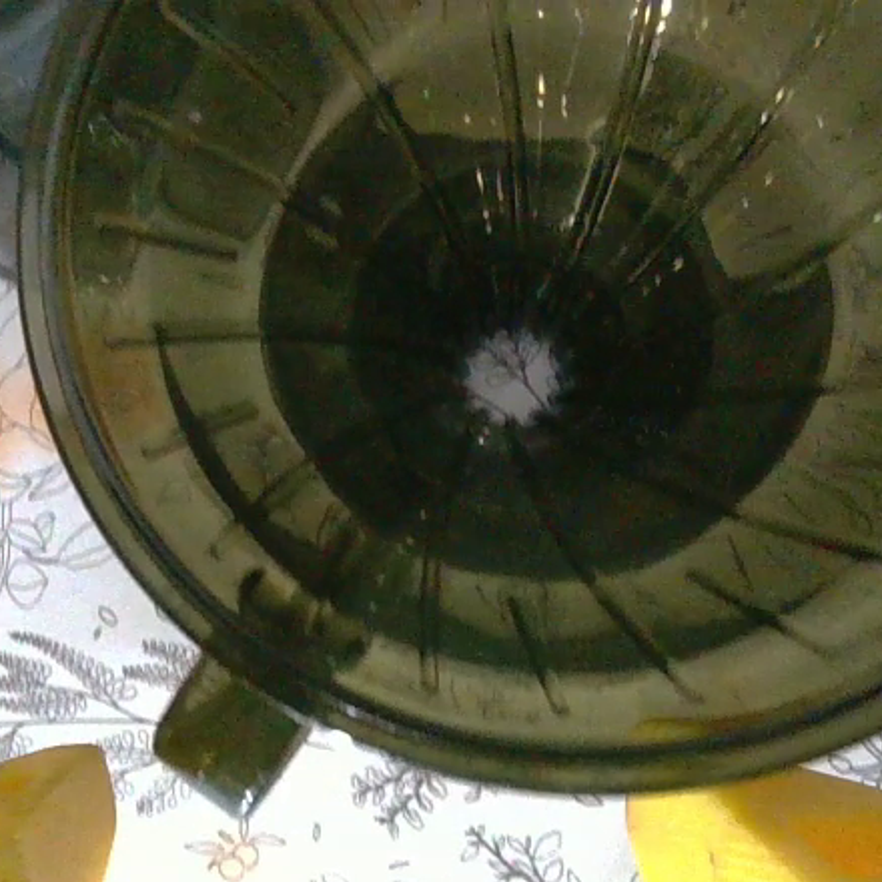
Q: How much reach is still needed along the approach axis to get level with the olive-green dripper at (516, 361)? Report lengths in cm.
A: 7.7 centimeters
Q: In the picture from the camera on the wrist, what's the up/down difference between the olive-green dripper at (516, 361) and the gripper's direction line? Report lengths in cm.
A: 2.9 centimeters up
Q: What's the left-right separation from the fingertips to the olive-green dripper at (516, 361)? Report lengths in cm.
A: 2.9 centimeters to the right
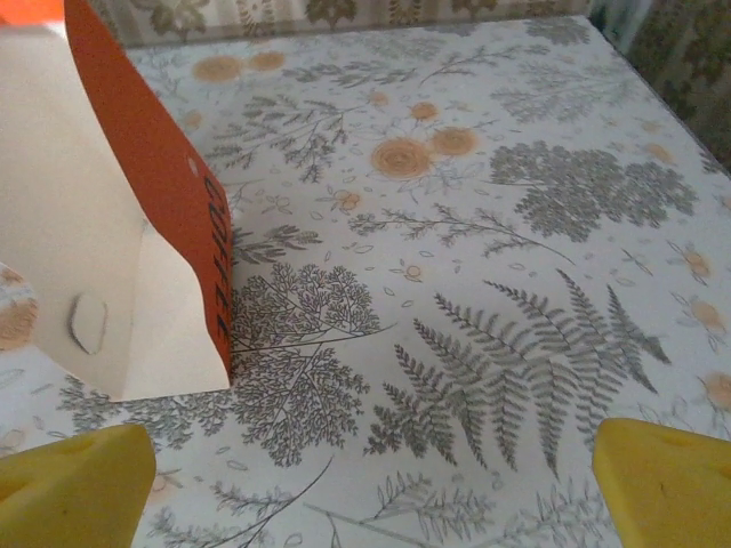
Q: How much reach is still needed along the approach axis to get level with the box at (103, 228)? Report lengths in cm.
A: 14.7 centimeters
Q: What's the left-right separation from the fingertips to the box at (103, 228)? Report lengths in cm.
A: 13.7 centimeters to the left
